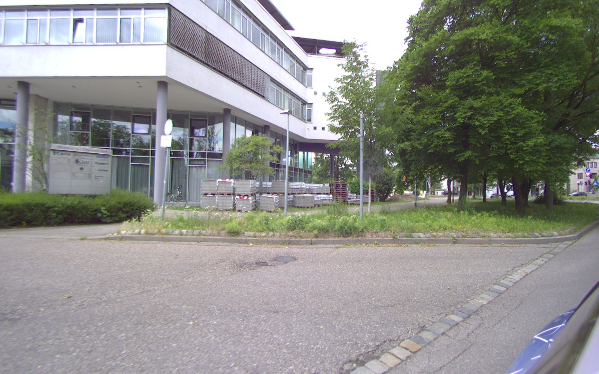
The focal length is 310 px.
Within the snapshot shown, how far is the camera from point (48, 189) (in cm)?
1000

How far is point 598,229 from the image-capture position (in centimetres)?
1088

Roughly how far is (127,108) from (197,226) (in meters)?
17.7

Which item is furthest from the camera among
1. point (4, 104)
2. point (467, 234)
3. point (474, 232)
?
point (4, 104)

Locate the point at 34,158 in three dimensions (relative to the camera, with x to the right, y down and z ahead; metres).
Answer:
(-9.17, -0.83, 10.88)

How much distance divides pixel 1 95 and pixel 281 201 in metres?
18.5

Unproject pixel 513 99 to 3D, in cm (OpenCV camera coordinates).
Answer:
(770, -285, 1094)

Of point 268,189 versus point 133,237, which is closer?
point 133,237

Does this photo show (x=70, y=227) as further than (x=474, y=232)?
Yes

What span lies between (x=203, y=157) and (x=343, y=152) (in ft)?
40.8

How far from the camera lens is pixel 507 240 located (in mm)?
7952

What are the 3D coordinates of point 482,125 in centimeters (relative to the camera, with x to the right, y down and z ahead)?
(651, -193, 1076)

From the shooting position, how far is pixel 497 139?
11.0m

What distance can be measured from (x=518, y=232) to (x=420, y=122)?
5399 millimetres

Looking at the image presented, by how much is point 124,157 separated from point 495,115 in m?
21.4

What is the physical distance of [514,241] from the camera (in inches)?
314

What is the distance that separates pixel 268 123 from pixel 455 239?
65.4 ft

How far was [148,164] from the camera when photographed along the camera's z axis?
2128 centimetres

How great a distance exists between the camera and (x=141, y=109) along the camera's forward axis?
21.9 metres

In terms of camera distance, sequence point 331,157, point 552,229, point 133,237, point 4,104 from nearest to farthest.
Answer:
point 133,237, point 552,229, point 4,104, point 331,157

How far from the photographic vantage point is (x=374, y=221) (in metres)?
8.13

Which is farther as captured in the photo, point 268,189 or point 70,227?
point 268,189

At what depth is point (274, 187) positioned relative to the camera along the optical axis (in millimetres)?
18107
